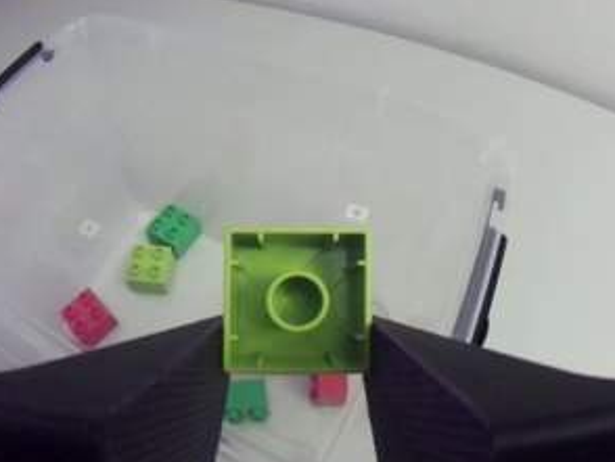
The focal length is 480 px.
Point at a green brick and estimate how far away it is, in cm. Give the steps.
Pixel: (295, 268)
Endpoints: (224, 301), (369, 301)
Size in the image = 369 − 224 = 145 px
Real size ≈ 3.2 cm
Depth = focal length × real size / size in the image = 480 × 3.2 / 145 = 10.6 cm
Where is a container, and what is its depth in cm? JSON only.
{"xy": [147, 120], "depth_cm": 31.2}
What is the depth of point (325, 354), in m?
0.101
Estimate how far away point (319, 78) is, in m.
0.231
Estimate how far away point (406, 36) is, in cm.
55.9
